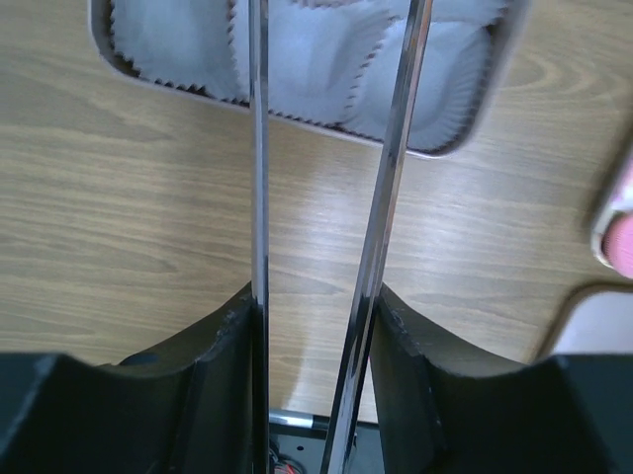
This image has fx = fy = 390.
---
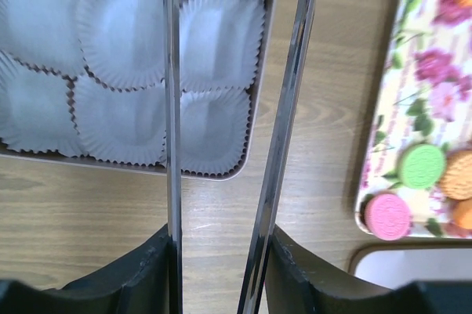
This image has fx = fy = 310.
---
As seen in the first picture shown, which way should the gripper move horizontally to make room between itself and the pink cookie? left
